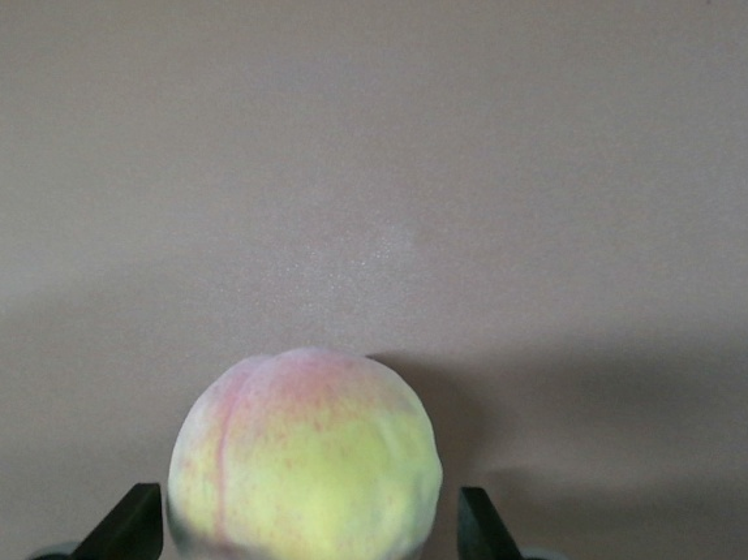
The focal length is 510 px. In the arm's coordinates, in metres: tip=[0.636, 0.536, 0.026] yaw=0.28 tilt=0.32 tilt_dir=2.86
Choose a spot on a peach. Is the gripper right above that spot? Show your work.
Peach: pixel (305, 481)
Spot straight below the gripper: (314, 498)
Offset right in the picture ≈ 0.012 m
Offset up in the picture ≈ 0.017 m
Picture right, in the arm's axes = (cos(yaw), sin(yaw)) = (cos(0.28), sin(0.28)) = (0.961, 0.276)
Picture up, in the arm's axes = (-sin(yaw), cos(yaw)) = (-0.276, 0.961)
Move = offset right * picture right + offset up * picture up = 0.012 * (0.961, 0.276) + 0.017 * (-0.276, 0.961) = (0.007, 0.020) m
Target = tip + move = (0.636, 0.536) + (0.007, 0.020) = (0.643, 0.556) m
Length of the move = sqrt(0.007^2 + 0.020^2) = 0.021 m
Lined up (within 0.02 m)? 0.021 >= 0.02, so no
